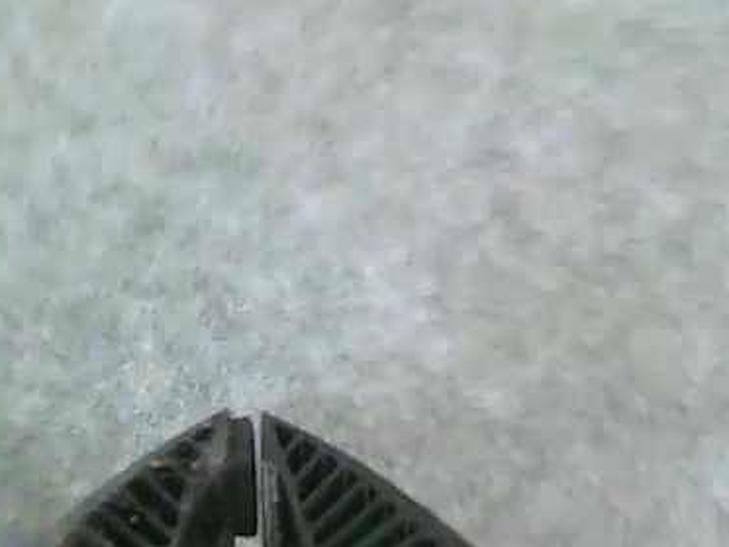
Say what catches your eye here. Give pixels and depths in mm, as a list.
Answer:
- grey table (479, 153): 194 mm

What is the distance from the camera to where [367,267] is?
0.587 ft

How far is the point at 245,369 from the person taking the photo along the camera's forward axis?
16.5cm

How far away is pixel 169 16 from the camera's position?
0.170 meters

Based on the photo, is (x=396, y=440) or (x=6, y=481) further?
(x=396, y=440)

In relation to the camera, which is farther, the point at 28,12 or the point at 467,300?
the point at 467,300

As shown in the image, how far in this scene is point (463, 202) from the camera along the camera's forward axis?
0.625 ft

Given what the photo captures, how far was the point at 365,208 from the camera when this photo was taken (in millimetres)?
181

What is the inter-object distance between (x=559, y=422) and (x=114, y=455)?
0.309 ft

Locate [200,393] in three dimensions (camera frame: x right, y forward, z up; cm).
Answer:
(-3.0, 16.1, -2.2)

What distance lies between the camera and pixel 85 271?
156 mm

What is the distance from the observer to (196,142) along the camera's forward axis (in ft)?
0.553

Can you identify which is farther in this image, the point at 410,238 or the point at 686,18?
the point at 686,18

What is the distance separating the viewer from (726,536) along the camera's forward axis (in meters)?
0.206

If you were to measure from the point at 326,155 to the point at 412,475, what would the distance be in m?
0.066

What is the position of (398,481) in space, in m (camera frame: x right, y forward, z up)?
(0.007, 0.175, -0.041)

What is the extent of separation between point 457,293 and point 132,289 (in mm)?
67

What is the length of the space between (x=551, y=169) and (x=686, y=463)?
7.3cm
